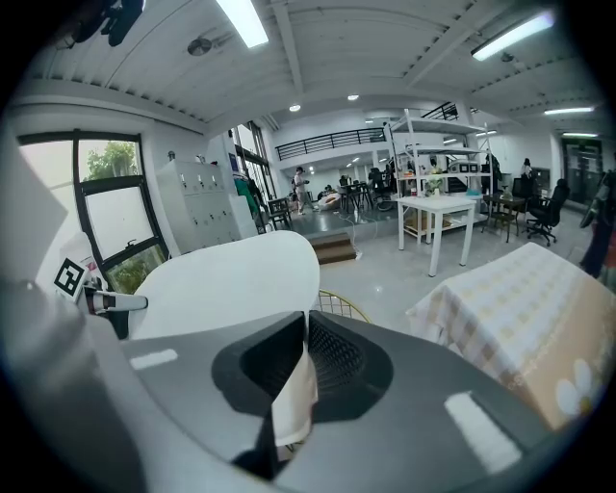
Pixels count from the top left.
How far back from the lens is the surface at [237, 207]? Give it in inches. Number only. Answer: 90.4
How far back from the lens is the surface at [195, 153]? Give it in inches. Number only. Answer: 74.4
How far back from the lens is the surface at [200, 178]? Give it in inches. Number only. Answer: 60.7
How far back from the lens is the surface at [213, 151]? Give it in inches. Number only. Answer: 92.3
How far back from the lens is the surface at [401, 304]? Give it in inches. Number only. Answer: 43.0
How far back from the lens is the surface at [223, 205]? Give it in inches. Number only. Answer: 78.1
